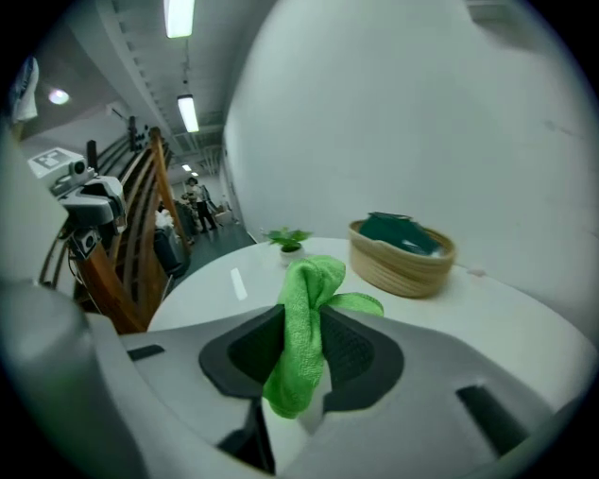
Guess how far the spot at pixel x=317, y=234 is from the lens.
689 mm.
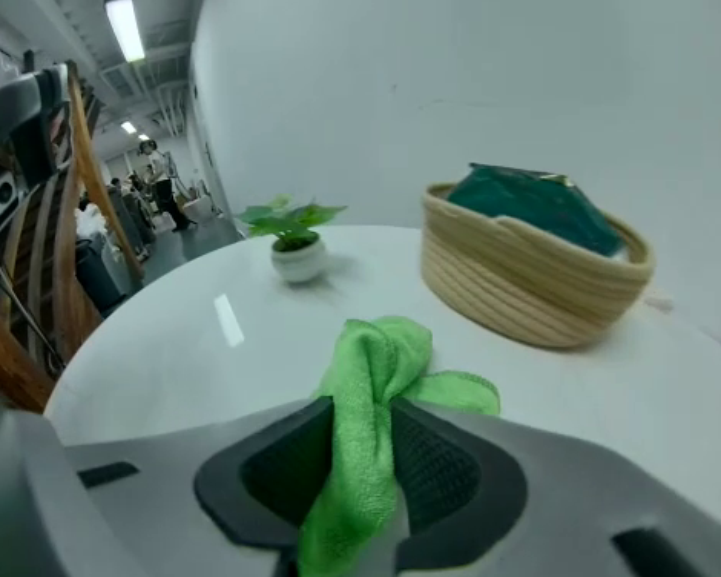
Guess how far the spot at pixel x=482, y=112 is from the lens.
242 mm.
